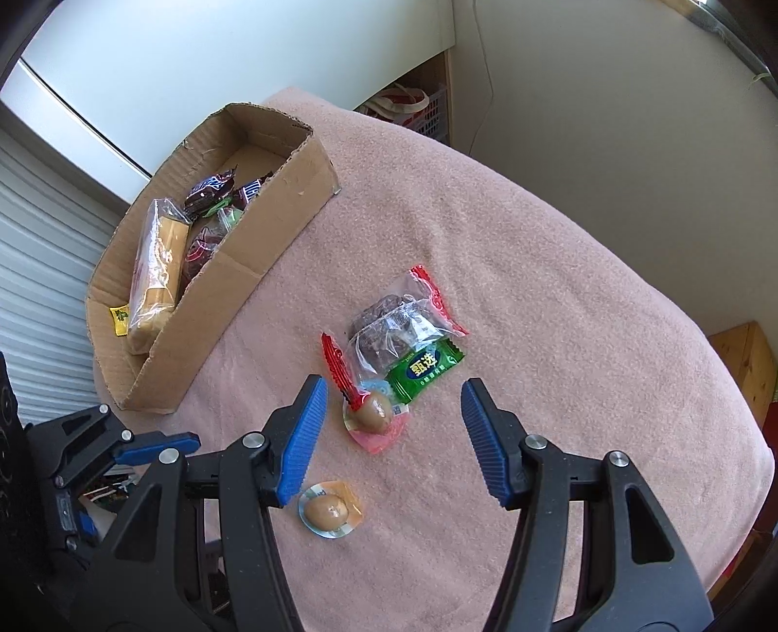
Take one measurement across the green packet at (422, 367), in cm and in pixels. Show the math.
True span ≈ 4.5 cm
Edges: (394, 390), (452, 343)
Span in pixels = √((452 − 394)² + (390 − 343)²) = 75 px
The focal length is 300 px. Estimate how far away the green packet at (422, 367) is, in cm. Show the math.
Distance from the camera = focal length × true span / span in pixels = 300 × 4.5 / 75 = 18.0 cm
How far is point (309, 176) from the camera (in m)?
0.187
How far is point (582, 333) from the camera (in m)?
0.164
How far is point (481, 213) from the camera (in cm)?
19.7
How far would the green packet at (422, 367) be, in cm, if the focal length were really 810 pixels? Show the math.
Distance from the camera = focal length × true span / span in pixels = 810 × 4.5 / 75 = 48.6 cm
